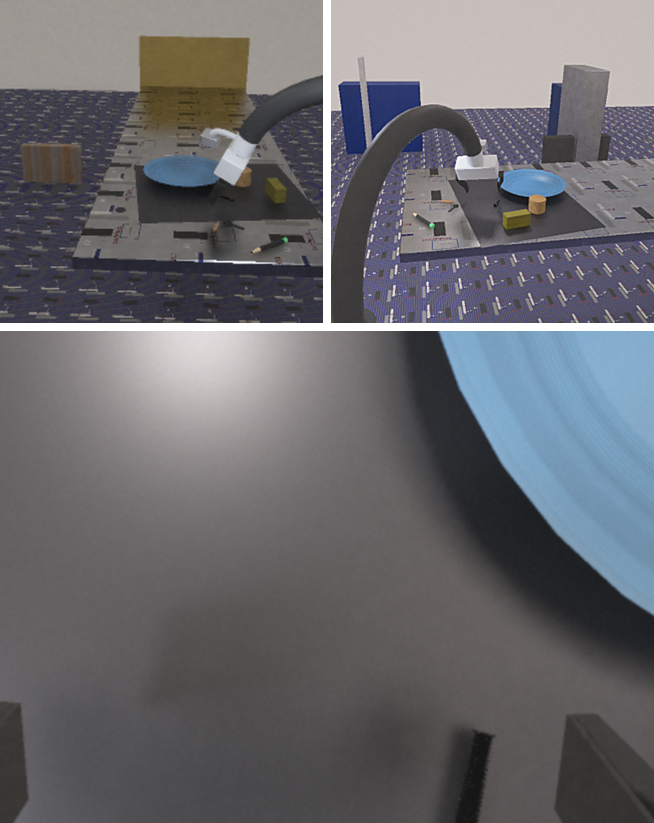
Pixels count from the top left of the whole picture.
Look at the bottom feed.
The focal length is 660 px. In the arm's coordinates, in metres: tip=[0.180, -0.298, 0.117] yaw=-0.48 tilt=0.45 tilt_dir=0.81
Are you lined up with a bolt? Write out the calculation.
Bolt: at (467, 810)
Going straight down, the gripper lands at: (272, 731)
Error right in the picture ≈ 0.045 m
Error up in the picture ≈ -0.017 m
Picture right, in the arm's axes = (cos(yaw), sin(yaw)) = (cos(-0.48), sin(-0.48)) = (0.887, -0.462)
Picture up, in the arm's axes = (-sin(yaw), cos(yaw)) = (0.462, 0.887)
Move = error right · picture right + error up · picture up = 0.045 · (0.887, -0.462) + (-0.017) · (0.462, 0.887) = (0.032, -0.036) m
Goal = tip + move = (0.180, -0.298) + (0.032, -0.036) = (0.212, -0.334) m
Distance to move = √(0.032² + (-0.036)²) = 0.048 m
Lined up (within 0.02 m)? 0.048 ≥ 0.02, so no
